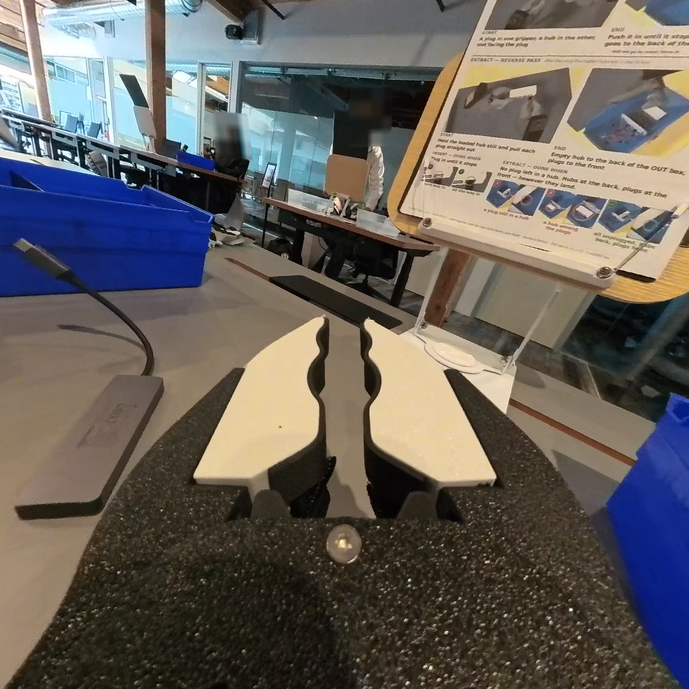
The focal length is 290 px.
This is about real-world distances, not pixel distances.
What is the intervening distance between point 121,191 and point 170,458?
56.7cm

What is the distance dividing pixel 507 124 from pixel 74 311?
515mm

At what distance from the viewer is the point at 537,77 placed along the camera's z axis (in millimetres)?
326

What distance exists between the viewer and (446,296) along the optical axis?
2.44 m

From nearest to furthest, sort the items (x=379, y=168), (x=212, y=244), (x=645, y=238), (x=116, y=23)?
(x=645, y=238)
(x=212, y=244)
(x=379, y=168)
(x=116, y=23)

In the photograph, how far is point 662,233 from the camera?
28.0 cm

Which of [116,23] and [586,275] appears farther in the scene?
[116,23]

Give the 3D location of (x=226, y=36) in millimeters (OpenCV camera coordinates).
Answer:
(-1848, -4839, 4546)

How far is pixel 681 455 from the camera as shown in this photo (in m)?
0.18

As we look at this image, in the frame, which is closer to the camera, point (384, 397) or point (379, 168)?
point (384, 397)

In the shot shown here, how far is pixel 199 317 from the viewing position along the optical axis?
346 mm

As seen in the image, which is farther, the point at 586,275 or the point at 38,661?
the point at 586,275

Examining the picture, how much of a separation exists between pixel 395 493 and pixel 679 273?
38.4 cm

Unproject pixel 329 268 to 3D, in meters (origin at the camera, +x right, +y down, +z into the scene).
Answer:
(-0.126, -0.657, 2.516)

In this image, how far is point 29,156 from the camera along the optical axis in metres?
1.21

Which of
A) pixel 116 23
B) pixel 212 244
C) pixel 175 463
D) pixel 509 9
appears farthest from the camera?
pixel 116 23

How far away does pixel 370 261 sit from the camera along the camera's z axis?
2.51 metres

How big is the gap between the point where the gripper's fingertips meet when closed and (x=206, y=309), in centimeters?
28.7

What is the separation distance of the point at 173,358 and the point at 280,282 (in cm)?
31.2

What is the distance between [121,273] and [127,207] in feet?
0.25

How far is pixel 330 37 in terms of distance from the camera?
12.404ft

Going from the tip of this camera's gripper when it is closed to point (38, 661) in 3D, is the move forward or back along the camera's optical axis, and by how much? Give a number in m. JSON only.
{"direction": "back", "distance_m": 0.103}

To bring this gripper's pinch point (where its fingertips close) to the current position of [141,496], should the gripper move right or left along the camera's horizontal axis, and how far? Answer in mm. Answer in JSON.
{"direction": "left", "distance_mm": 41}

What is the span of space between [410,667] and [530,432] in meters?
0.33

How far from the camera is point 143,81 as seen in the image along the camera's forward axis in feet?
16.02

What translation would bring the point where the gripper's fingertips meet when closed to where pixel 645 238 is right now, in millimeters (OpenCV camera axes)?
(298, -95, 143)

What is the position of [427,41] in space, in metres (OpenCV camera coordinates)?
(0.923, -3.358, 3.199)
